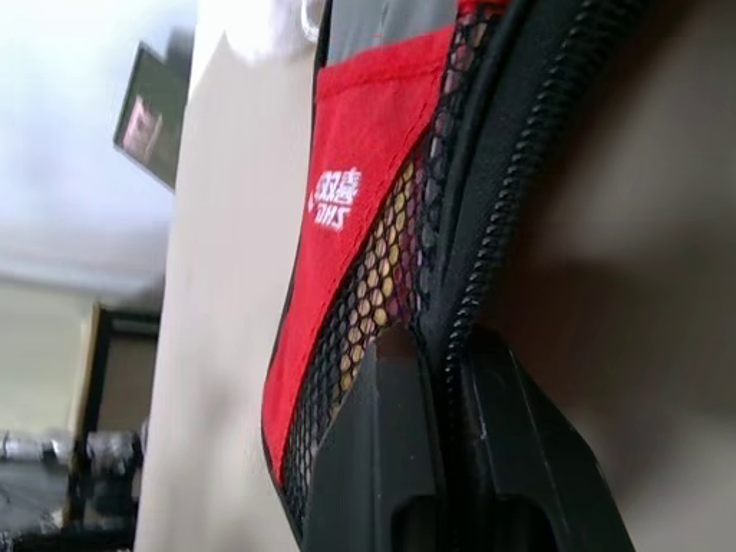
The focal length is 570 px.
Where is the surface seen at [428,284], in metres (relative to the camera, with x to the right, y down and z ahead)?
(0.009, 0.001, 0.080)

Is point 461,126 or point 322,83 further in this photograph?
point 322,83

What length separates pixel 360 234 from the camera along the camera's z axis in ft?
0.413

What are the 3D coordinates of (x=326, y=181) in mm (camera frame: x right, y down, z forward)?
(-11, -25, 150)

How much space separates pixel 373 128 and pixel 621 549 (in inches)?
4.02

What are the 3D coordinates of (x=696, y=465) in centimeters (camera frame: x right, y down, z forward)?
(4.8, 2.8, 8.1)

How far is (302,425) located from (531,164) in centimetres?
9.8

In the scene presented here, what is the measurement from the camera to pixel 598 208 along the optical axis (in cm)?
9.7

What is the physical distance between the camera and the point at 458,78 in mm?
76

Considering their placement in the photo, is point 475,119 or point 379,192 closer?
point 475,119

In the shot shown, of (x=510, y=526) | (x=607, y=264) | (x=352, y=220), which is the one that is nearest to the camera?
(x=510, y=526)

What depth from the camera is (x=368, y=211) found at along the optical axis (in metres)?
0.126

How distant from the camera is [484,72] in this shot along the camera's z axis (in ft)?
0.240

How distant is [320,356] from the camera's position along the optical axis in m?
0.137

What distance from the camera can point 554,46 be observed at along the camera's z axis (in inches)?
2.67

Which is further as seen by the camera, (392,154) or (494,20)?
(392,154)

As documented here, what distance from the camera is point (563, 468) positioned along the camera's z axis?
0.063m

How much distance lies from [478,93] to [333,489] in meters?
0.052

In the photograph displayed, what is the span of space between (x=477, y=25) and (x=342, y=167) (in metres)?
0.072

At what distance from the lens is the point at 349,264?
12.8 centimetres

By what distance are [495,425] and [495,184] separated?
0.030 metres

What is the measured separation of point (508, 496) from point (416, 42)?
0.101 meters

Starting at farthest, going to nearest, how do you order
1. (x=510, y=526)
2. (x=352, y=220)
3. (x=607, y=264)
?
(x=352, y=220) → (x=607, y=264) → (x=510, y=526)
